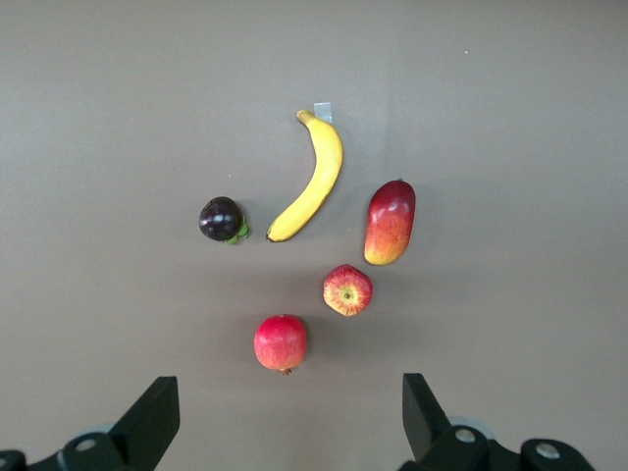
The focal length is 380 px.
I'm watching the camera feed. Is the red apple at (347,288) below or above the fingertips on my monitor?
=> above
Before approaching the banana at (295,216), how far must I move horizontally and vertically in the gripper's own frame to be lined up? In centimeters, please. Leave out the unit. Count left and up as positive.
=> [2.0, 6.2]
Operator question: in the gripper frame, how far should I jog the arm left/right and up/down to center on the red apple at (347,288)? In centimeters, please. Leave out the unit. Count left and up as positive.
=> [-5.1, -3.5]
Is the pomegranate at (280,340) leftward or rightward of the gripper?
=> left
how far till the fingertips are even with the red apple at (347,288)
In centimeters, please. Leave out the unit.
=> 35.1
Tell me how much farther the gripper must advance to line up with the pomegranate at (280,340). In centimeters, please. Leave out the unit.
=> 34.8
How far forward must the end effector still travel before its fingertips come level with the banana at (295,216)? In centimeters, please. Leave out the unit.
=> 37.0
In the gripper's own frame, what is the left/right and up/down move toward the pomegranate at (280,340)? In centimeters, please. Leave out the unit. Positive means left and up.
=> [4.1, -10.7]
